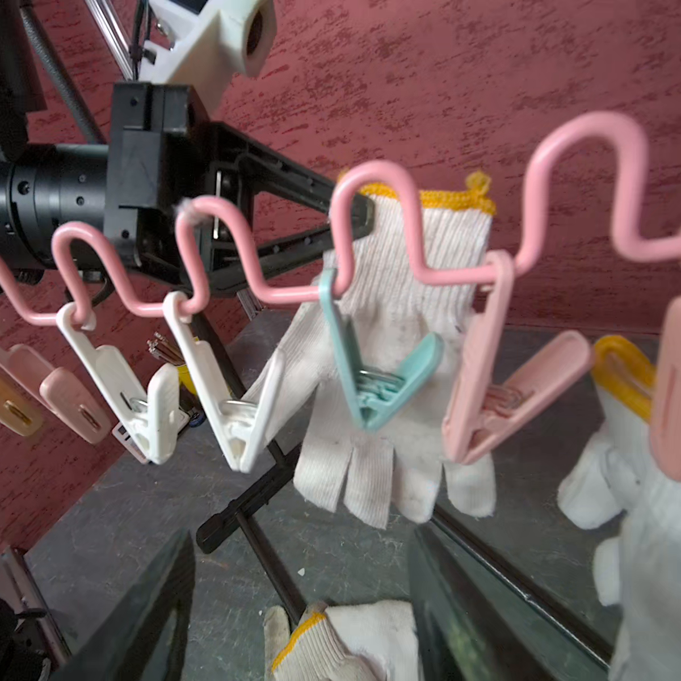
Question: What's the approach-axis offset to the white clothespin at <238, 419> from the fingertips (centimeters)?
Answer: 7.9 centimeters

Question: The gripper needs to line up with the white clothespin at <238, 419>; what side-to-side move does that take (centimeters)?
Answer: left: 2.9 centimeters

